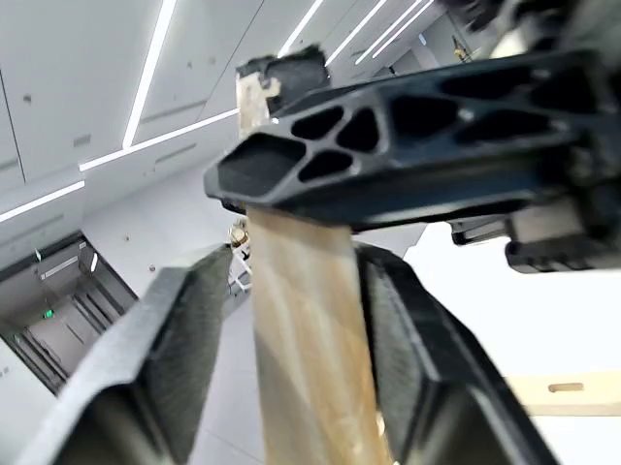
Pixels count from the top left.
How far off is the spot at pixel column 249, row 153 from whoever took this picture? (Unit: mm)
85
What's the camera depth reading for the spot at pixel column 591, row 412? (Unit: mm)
252
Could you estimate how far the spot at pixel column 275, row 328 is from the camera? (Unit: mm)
79
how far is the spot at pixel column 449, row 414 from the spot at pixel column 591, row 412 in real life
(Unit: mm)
319
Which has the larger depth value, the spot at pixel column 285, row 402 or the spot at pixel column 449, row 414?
spot at pixel column 285, row 402
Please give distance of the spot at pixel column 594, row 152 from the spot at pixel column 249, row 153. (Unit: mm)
82
